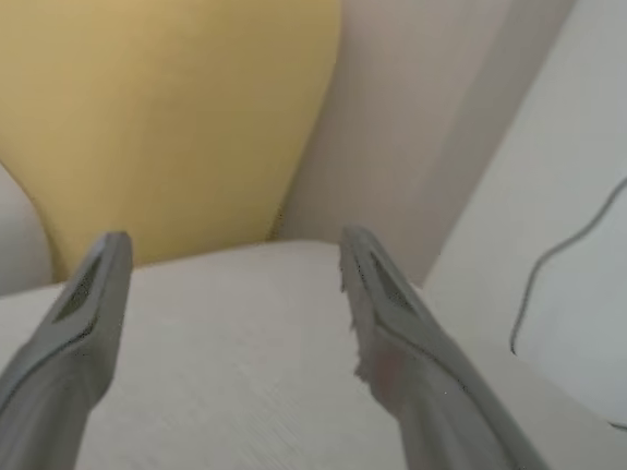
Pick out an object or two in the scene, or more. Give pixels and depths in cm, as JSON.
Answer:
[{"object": "yellow backrest", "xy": [100, 35], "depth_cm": 49.5}]

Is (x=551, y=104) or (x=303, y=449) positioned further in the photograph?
(x=551, y=104)

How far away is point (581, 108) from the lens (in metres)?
0.778

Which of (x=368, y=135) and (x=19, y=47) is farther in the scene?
(x=368, y=135)

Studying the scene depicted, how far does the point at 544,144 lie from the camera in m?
0.812

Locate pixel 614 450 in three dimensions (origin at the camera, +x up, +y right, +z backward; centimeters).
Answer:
(-17.6, 24.4, -48.1)

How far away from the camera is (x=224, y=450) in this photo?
0.306 m

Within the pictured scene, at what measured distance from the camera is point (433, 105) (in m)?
0.658

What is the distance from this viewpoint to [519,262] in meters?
0.859

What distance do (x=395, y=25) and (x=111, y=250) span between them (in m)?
0.644

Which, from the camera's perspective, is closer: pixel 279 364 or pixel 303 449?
pixel 303 449

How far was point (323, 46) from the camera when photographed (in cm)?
62.9

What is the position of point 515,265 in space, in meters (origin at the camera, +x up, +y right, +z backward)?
(-0.044, 0.301, -0.864)

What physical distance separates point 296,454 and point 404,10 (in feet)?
1.755

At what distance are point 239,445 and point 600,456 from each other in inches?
12.30

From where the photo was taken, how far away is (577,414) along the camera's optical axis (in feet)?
1.666

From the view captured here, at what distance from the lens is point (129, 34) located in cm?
47.9

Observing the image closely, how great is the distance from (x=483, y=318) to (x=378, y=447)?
0.583 m
